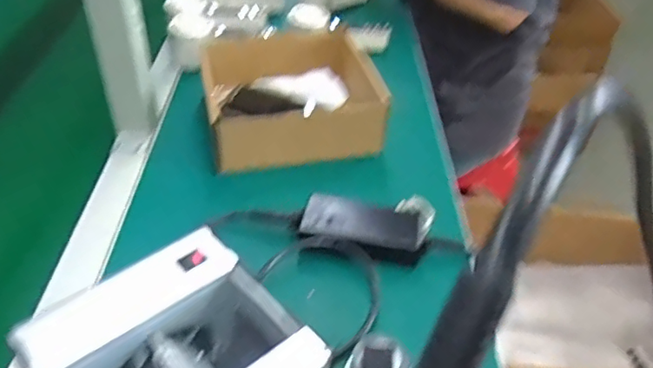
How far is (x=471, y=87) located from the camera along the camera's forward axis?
1.062m

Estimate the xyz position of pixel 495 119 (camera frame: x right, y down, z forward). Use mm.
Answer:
(327, -125, 1106)

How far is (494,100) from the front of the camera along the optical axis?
1.089 metres

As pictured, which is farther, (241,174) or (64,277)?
(241,174)

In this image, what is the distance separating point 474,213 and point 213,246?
36.81 inches

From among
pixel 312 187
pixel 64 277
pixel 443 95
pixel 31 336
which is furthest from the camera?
pixel 443 95

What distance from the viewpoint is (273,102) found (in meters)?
0.771

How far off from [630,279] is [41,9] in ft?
3.653

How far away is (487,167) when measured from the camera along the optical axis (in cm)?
121.6

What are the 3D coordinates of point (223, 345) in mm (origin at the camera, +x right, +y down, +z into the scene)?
(-70, 109, 386)

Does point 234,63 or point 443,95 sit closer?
point 234,63

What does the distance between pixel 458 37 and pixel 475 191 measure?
0.338 m

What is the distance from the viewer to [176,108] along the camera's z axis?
0.748 m

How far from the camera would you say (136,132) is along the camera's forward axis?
0.679 meters

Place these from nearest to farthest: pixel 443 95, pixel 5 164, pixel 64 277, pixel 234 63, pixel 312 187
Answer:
1. pixel 64 277
2. pixel 312 187
3. pixel 234 63
4. pixel 5 164
5. pixel 443 95

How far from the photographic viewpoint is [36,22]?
2.966ft

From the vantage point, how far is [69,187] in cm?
97.3

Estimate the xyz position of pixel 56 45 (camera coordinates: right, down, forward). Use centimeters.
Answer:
(-43.9, -22.6, 93.1)

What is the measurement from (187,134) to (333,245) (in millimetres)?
272

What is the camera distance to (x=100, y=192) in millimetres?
614

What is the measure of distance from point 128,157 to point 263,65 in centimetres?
24.8

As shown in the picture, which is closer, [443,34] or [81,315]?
[81,315]

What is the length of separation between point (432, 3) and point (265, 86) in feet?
1.402
